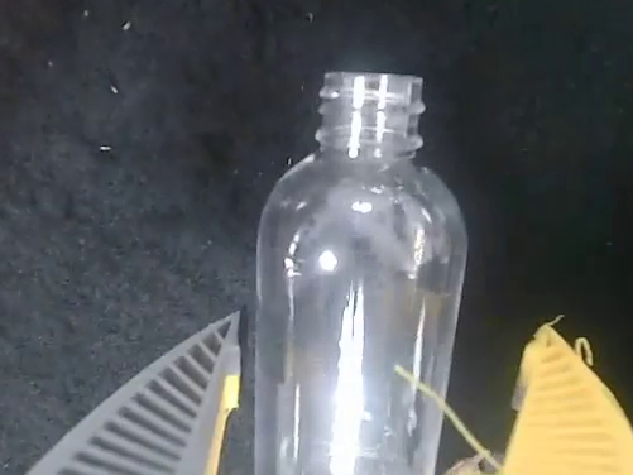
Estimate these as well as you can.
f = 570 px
does point (190, 177) exceed 30 cm in distance from the camera
no

does point (140, 284) exceed 9 cm in distance from the camera
yes

does point (595, 124) exceed 30 cm in distance from the camera
no

does point (499, 6) exceed 30 cm in distance from the camera
no

does point (65, 363) exceed 8 cm in distance from the camera
yes

does point (207, 171) exceed 9 cm in distance from the camera
yes

Depth to point (207, 32), please.
about 13.5 cm

